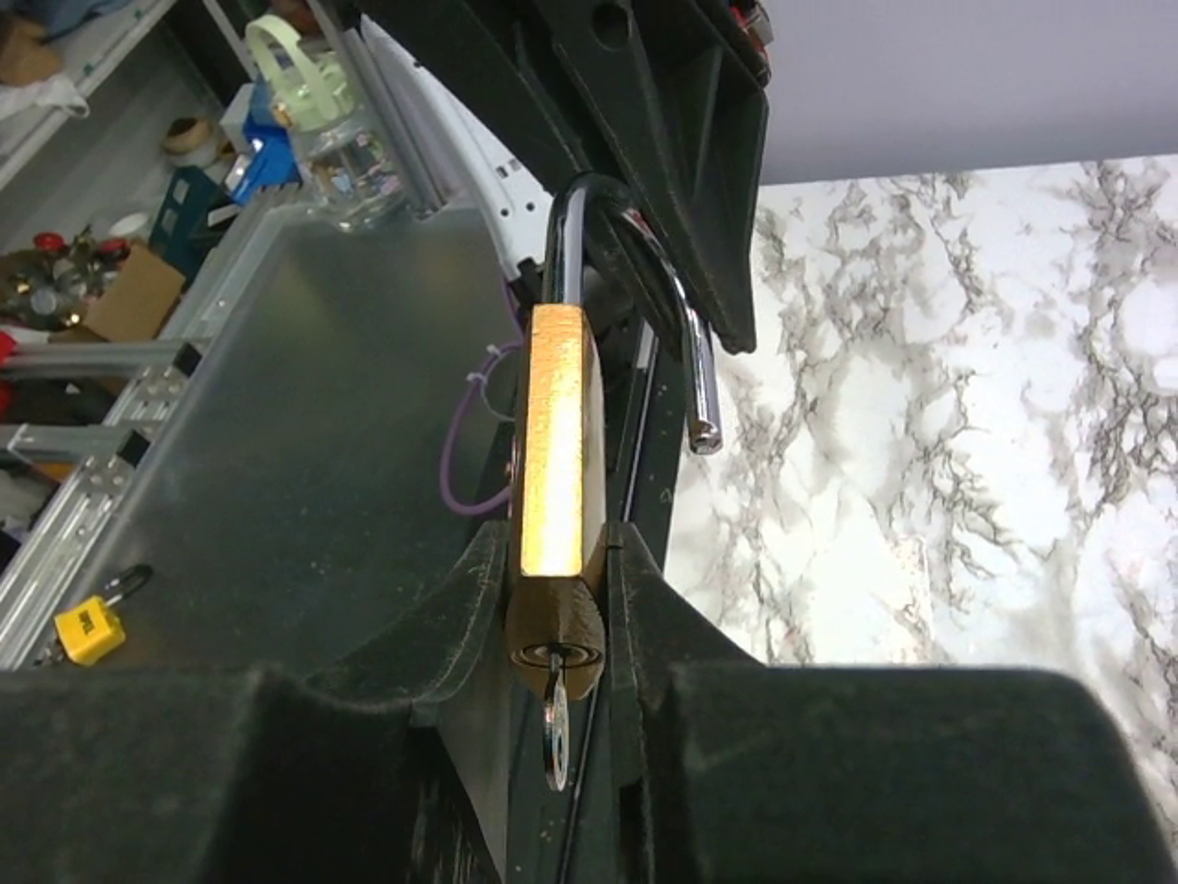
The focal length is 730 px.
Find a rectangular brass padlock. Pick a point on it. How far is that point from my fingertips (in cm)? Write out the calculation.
Where the fingertips would meet: pixel (564, 541), depth ~ 14.9 cm
Rectangular brass padlock: pixel (558, 498), depth ~ 10.3 cm
Forward = object depth - fingertip depth = 10.3 - 14.9 = -4.6 cm
Right of the fingertips ~ 0.1 cm
Down from the fingertips ~ -1.2 cm
Straight-line distance = sqrt(forward**2 + right**2 + down**2) = sqrt((-4.6)**2 + 0.1**2 + (-1.2)**2) = 4.8 cm
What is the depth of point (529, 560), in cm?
9.8
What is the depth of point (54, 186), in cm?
220.5
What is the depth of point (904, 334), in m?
0.592
